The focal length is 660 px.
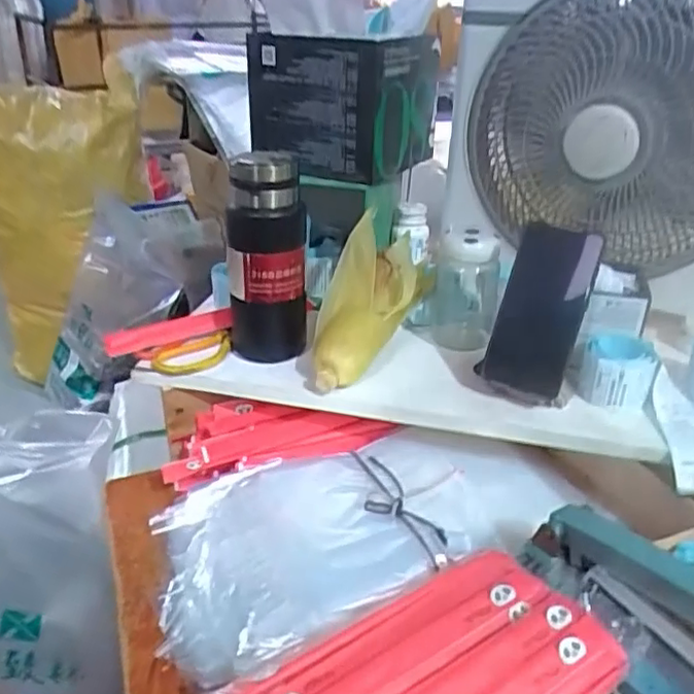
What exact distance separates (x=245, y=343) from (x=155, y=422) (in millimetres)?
595

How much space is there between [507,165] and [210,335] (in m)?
0.43

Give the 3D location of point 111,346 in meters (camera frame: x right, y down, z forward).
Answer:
(-0.252, -0.001, 0.701)

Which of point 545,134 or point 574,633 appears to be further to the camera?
point 545,134

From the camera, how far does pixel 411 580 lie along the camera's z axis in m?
0.54

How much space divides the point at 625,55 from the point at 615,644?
546 millimetres

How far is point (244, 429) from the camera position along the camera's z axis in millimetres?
710

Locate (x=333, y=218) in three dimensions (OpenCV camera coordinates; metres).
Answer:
(-0.018, -0.162, 0.828)

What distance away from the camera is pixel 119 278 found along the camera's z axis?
4.721 feet

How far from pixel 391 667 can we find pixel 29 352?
1.59m

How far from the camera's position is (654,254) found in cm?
79.8

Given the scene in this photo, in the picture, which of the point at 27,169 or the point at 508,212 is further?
the point at 27,169

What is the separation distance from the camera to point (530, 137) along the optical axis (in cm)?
81.0

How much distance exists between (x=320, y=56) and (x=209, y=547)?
51.6 cm

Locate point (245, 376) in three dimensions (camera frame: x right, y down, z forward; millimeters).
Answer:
(-106, 31, 685)

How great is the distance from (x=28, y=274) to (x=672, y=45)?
145.1 cm

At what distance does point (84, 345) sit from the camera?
1.47 m

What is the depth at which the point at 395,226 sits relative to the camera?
854 millimetres

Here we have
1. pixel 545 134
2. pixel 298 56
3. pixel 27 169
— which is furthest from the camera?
pixel 27 169

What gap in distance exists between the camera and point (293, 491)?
2.094ft

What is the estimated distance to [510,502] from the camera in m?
0.62

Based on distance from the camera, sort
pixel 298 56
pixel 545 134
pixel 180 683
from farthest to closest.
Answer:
pixel 545 134
pixel 298 56
pixel 180 683

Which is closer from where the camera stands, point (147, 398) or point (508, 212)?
point (508, 212)
